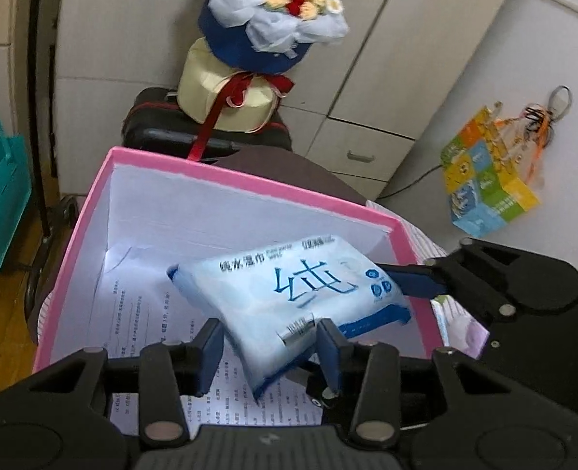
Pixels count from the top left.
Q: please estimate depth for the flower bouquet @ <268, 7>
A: 0.441 metres
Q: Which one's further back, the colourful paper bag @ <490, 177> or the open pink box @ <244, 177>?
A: the colourful paper bag
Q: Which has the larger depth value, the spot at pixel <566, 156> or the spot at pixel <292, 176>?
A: the spot at pixel <566, 156>
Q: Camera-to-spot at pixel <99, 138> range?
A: 0.818 metres
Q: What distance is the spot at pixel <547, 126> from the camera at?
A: 0.630 metres
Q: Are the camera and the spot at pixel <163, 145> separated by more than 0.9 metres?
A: no
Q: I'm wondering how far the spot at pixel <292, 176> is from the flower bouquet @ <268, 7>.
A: 0.252 metres
